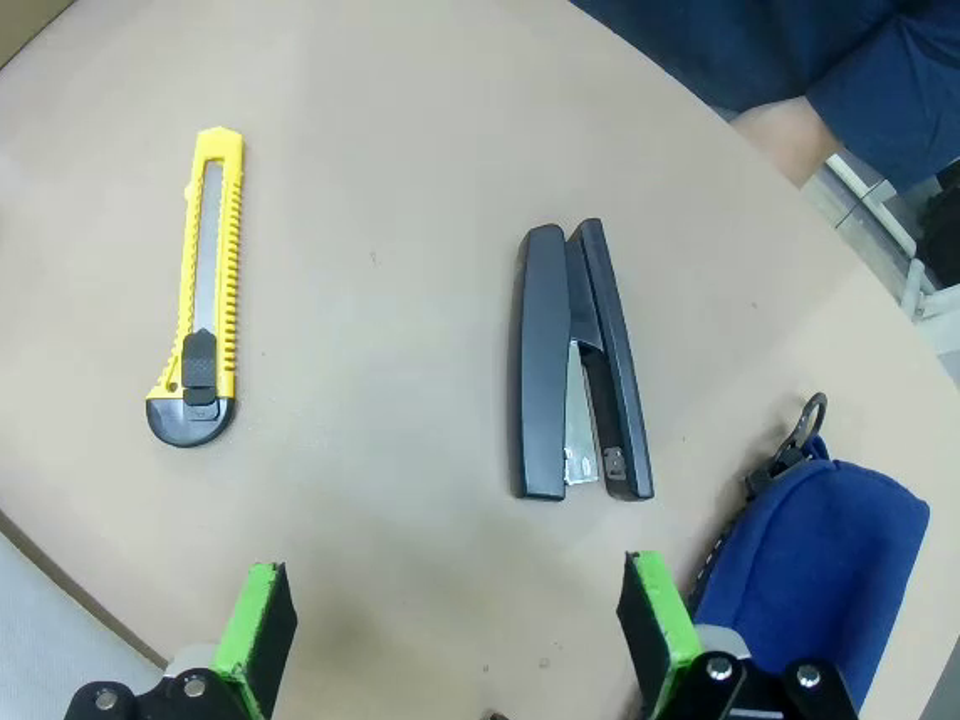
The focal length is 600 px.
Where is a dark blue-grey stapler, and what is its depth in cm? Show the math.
Location: (578, 368)
Opposite edges: (553, 225), (585, 480)
Size in pixels = sqrt((585 - 553)**2 + (480 - 225)**2) = 257 px
True size ~ 10.6 cm
Distance from the camera = focal length * true size / size in pixels = 600 * 10.6 / 257 = 24.7 cm
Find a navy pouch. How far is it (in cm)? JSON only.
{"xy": [809, 556], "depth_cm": 22.6}
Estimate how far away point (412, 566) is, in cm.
24.6
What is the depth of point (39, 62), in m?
0.250
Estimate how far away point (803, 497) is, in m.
0.234
